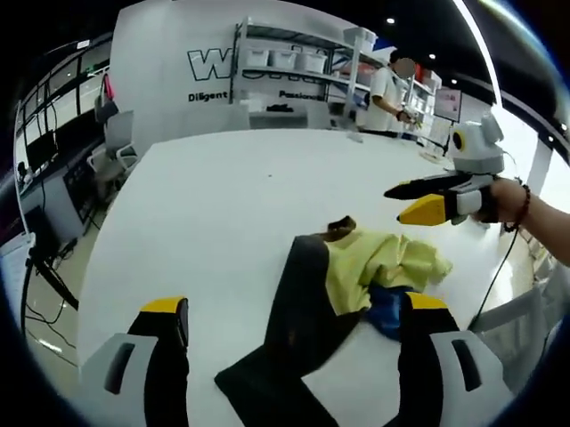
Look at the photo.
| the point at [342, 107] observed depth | 280.9 cm |
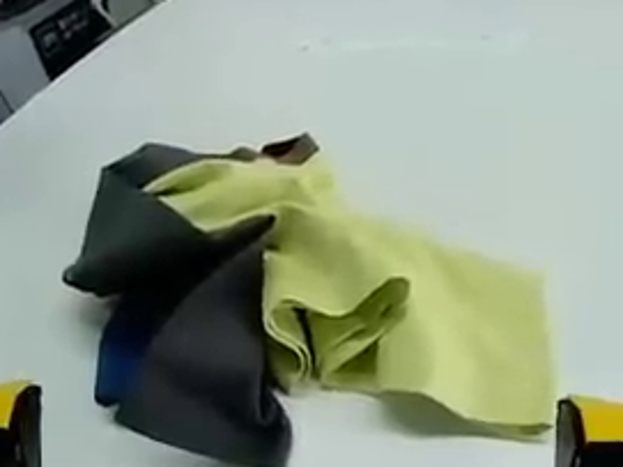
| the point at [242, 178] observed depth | 28.0 cm |
